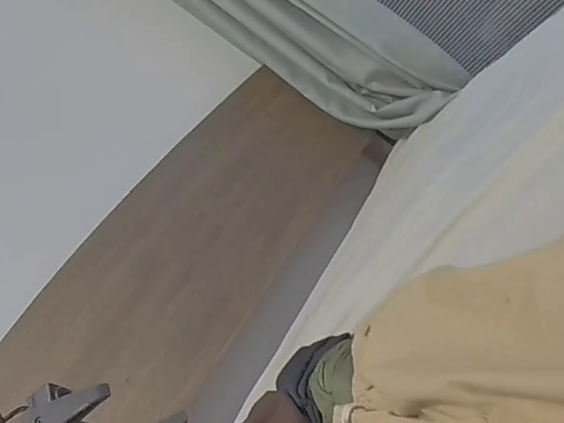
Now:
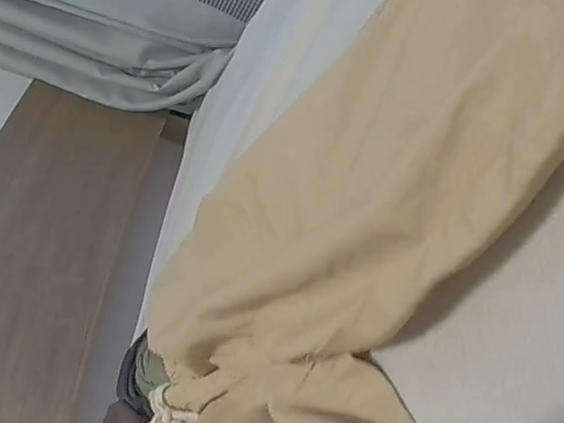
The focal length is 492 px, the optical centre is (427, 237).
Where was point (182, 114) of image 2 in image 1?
[387, 138]
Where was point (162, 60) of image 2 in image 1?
[385, 86]
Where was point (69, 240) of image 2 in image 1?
[256, 220]
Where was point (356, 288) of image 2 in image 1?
out of view
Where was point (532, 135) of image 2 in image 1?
out of view
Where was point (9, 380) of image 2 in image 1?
[164, 324]
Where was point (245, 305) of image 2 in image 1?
[508, 395]
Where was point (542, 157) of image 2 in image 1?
out of view
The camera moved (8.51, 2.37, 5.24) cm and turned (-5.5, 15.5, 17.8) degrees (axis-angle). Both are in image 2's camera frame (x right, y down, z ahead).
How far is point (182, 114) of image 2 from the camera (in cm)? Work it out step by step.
Match in image 1: (387, 138)
Lens distortion: too large to triangulate
Depth by eye ≈ 126.8 cm
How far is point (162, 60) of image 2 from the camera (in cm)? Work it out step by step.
Match in image 1: (385, 86)
Lens distortion: too large to triangulate
Depth by eye ≈ 109.9 cm
